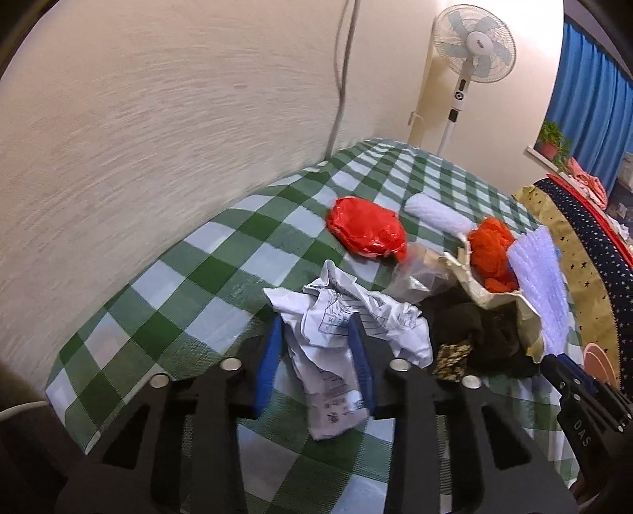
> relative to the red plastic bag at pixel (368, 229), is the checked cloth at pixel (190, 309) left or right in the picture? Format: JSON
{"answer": "left"}
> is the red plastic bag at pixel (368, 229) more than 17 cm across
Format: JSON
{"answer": false}
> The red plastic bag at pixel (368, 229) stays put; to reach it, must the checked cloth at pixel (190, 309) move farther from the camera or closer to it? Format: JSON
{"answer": "farther"}
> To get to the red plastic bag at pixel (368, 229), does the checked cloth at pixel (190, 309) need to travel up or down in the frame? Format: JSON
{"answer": "up"}
